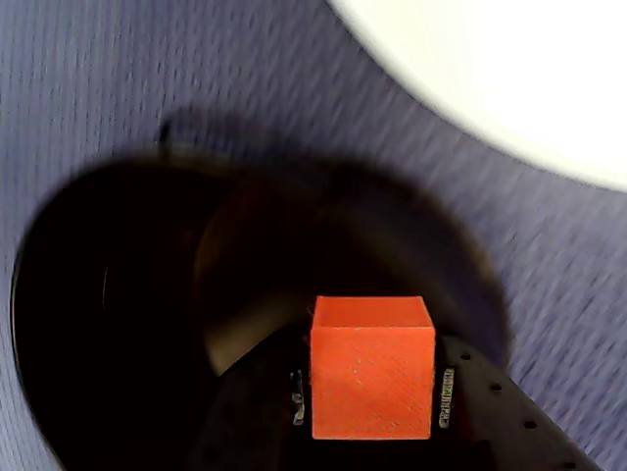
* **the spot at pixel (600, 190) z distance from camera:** 18 cm.
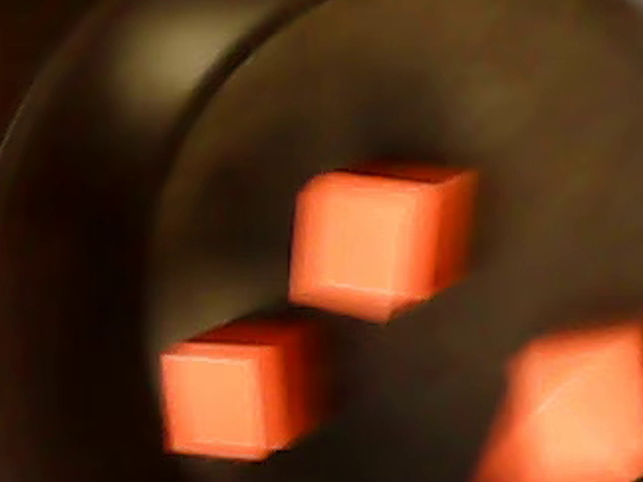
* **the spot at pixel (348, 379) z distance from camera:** 22 cm.
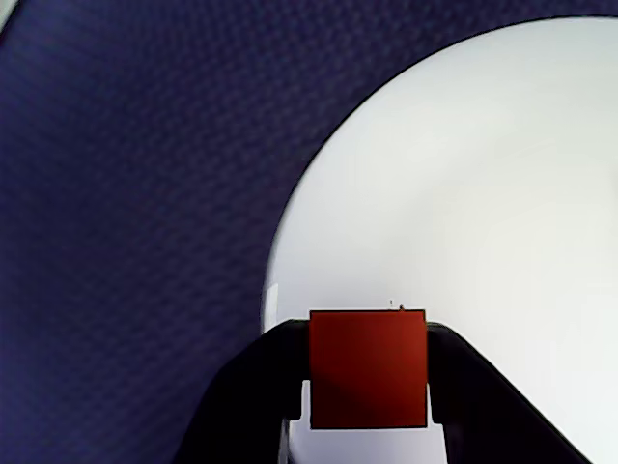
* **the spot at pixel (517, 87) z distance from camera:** 19 cm.
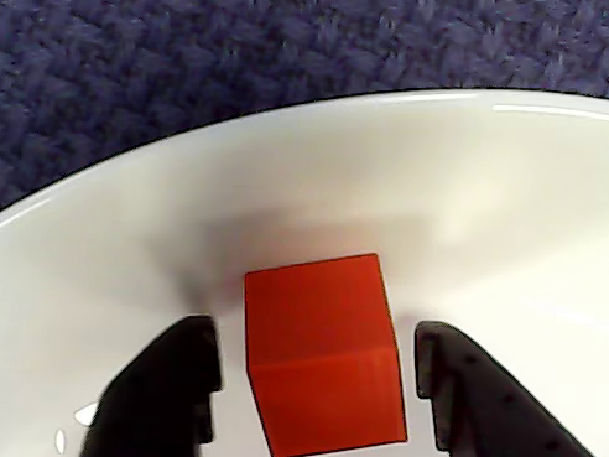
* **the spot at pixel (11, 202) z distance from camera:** 12 cm.
